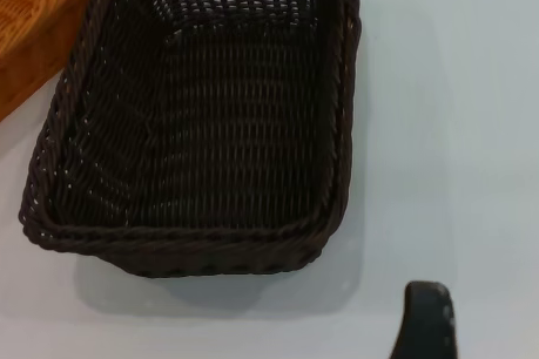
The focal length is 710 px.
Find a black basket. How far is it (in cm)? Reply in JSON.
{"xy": [207, 108], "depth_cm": 59.1}
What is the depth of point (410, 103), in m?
0.592
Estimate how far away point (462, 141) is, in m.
0.570
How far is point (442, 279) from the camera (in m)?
0.502
